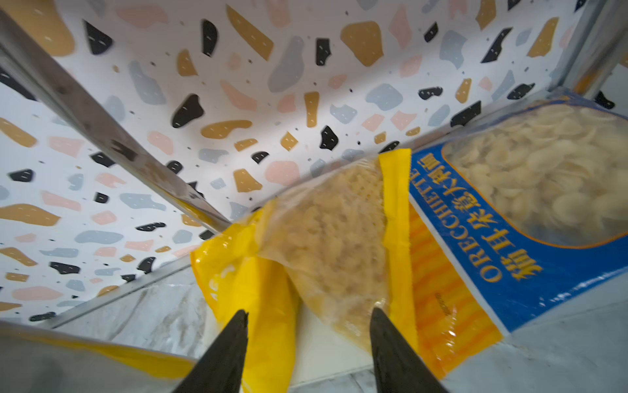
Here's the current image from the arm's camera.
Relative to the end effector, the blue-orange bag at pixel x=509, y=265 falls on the right.
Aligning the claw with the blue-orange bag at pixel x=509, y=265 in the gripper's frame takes 5.7 inches to the right and 1.0 inches down.
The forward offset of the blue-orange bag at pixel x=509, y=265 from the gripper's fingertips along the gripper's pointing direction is 2.2 inches.
